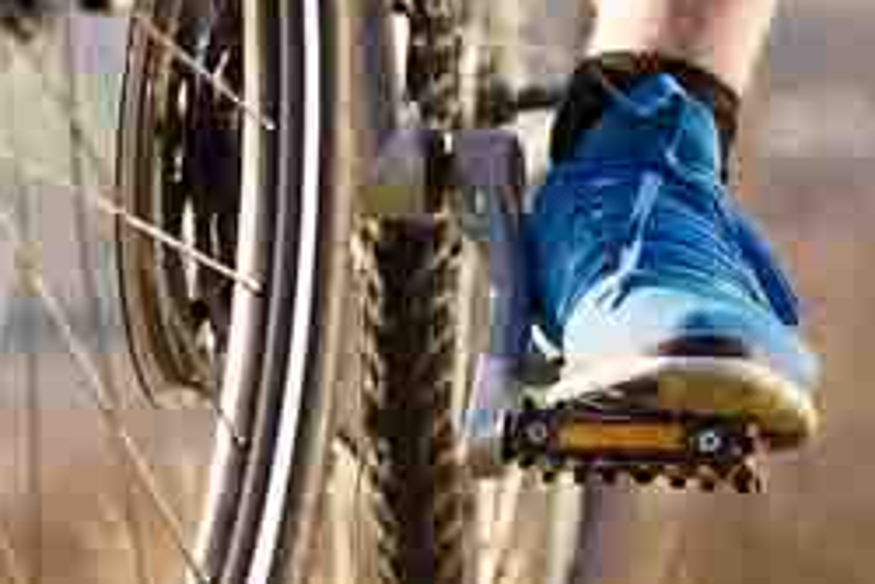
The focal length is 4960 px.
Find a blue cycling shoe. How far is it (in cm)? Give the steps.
Position in the image: (666, 274)
Endpoints: (593, 124), (771, 445)
Size in pixels = √((771 − 593)² + (445 − 124)²) = 367 px
Actual size ≈ 14.2 cm
Depth = focal length × actual size ÷ size in pixels = 4960 × 14.2 ÷ 367 = 191.9 cm
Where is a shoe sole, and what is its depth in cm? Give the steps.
Position in the image: (698, 393)
Endpoints: (540, 393), (817, 407)
Size in pixels = √((817 − 540)² + (407 − 393)²) = 277 px
Actual size ≈ 10.4 cm
Depth = focal length × actual size ÷ size in pixels = 4960 × 10.4 ÷ 277 = 186.2 cm
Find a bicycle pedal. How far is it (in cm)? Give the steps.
Position in the image: (631, 445)
Endpoints: (505, 435), (754, 459)
Size in pixels = √((754 − 505)² + (459 − 435)²) = 250 px
Actual size ≈ 9.5 cm
Depth = focal length × actual size ÷ size in pixels = 4960 × 9.5 ÷ 250 = 188.5 cm
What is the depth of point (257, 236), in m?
1.84
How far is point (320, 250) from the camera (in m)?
1.85
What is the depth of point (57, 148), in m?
1.80
